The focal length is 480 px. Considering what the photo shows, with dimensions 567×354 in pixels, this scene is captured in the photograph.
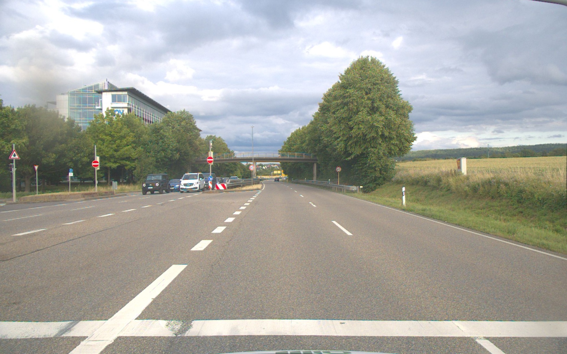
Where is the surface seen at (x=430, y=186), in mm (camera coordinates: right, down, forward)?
(10032, 863, 33542)

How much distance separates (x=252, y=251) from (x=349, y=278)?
297 cm

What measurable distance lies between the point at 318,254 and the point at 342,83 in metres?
40.4

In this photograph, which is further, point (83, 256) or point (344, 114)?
point (344, 114)

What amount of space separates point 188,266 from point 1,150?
47.8 m

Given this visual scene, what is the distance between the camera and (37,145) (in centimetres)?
5380

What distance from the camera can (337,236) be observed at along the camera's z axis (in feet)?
39.8

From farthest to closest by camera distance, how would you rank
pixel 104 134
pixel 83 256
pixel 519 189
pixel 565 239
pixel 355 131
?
pixel 104 134
pixel 355 131
pixel 519 189
pixel 565 239
pixel 83 256

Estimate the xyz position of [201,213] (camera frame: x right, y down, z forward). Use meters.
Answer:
(-3.61, 1.55, 19.90)

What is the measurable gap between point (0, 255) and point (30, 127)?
52.5 meters

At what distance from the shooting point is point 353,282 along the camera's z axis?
690 centimetres

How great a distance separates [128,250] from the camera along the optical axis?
9.83 metres

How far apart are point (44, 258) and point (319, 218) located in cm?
1021

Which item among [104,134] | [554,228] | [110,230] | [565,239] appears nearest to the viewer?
[565,239]

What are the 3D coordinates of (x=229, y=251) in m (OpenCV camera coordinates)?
(-1.19, 1.49, 9.62)

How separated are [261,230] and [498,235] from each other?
6418 millimetres

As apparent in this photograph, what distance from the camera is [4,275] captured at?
740cm

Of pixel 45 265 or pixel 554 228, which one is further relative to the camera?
pixel 554 228

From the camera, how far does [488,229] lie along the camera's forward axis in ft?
44.9

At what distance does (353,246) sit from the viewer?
34.4 feet

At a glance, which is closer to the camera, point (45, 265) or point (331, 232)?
point (45, 265)

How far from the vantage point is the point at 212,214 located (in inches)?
748

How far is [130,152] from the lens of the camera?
77.8 metres
